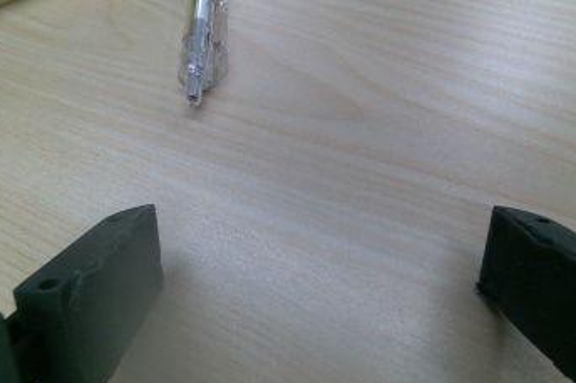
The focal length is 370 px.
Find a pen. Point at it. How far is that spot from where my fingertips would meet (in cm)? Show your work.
Where the fingertips would meet: at (317, 221), depth ≈ 11.2 cm
Pen: at (201, 62), depth ≈ 13.4 cm
Forward = object depth - fingertip depth = 13.4 - 11.2 = 2.2 cm
Right of the fingertips ≈ -4.1 cm
Down from the fingertips ≈ -5.7 cm
Distance = √(forward² + right² + down²) = √(2.2² + (-4.1)² + (-5.7)²) = 7.4 cm
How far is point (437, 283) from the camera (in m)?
0.101
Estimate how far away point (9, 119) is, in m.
0.129
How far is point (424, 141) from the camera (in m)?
0.124
